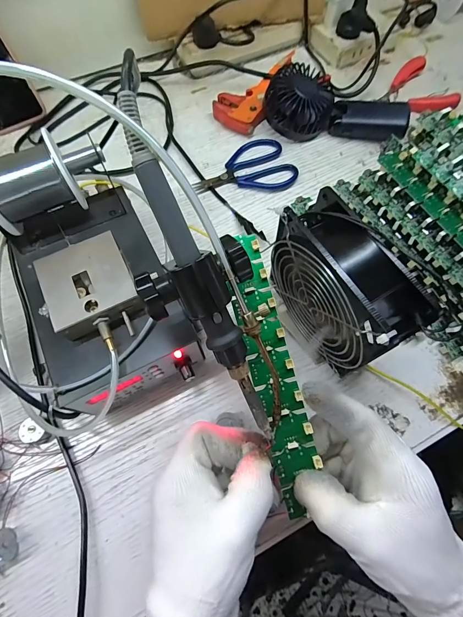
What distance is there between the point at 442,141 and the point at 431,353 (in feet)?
0.675

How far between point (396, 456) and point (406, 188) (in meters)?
0.255

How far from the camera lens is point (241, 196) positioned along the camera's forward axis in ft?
1.274

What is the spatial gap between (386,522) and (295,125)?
41.3 cm

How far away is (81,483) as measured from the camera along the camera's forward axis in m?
0.270

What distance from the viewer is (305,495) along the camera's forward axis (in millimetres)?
197

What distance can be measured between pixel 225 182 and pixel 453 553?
1.272ft

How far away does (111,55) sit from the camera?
0.466 m

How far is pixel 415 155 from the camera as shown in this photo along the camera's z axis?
320 mm

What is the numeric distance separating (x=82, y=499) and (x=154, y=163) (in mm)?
265

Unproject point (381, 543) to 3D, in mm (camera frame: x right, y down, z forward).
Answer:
(86, 134, 183)

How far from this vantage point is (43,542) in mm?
256

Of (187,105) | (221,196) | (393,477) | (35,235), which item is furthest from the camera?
(187,105)

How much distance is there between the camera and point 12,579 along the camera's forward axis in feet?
0.807

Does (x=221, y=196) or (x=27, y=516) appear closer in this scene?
(x=27, y=516)

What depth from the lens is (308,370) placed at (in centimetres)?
30.9

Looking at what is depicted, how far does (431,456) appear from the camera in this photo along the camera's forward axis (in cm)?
81.3

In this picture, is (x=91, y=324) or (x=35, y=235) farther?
(x=35, y=235)

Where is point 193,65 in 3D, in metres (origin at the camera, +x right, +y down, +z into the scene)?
(-0.057, -0.362, 0.474)

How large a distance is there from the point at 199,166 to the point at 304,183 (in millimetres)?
134

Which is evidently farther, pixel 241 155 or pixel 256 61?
pixel 256 61

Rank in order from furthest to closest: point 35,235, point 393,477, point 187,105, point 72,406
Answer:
point 187,105
point 35,235
point 72,406
point 393,477

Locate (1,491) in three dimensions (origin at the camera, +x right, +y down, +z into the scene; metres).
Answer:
(-0.192, 0.153, 0.266)
